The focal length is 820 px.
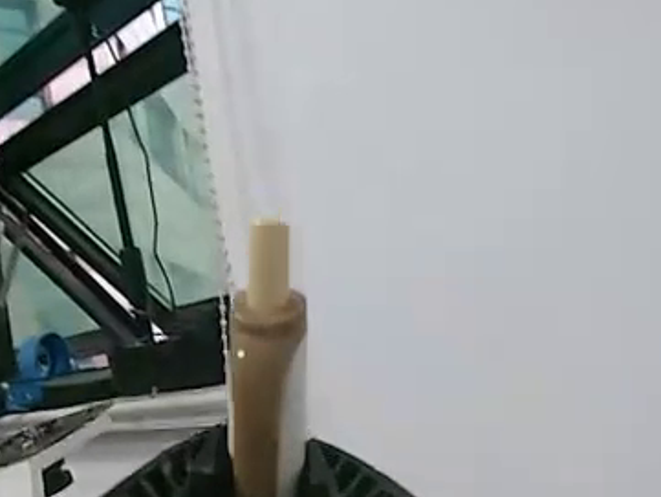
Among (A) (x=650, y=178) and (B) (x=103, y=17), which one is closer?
(A) (x=650, y=178)

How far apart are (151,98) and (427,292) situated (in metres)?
0.81

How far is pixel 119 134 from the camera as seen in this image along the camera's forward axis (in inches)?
52.92

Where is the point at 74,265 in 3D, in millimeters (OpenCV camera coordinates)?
(-456, 30, 1467)

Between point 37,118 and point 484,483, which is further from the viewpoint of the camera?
point 37,118

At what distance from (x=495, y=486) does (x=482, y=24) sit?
322 mm

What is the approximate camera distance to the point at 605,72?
1.660 ft

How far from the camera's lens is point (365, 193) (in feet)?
2.10

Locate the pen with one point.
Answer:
(268, 342)

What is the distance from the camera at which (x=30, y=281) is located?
1583mm

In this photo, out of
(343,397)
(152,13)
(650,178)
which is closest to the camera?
(650,178)

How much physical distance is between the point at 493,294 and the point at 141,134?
2.876ft

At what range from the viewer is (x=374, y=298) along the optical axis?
25.43 inches

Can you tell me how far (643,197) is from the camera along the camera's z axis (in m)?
0.49

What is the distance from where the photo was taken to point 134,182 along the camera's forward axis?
1.33m

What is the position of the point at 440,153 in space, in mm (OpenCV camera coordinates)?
(78, -68, 591)

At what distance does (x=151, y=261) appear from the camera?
4.360ft

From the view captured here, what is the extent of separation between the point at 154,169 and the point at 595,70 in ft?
2.98
